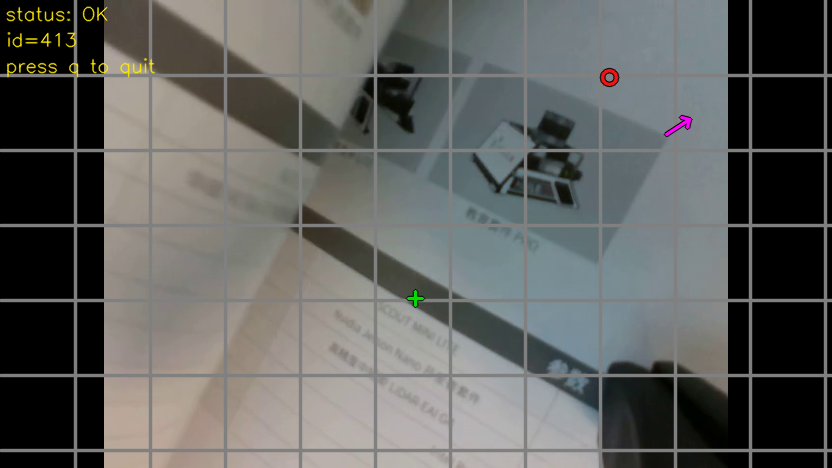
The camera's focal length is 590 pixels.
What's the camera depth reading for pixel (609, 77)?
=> ~12.6 cm
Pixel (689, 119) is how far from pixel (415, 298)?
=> ~6.9 cm
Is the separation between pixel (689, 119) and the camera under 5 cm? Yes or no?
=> no
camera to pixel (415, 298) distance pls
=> ~13.6 cm
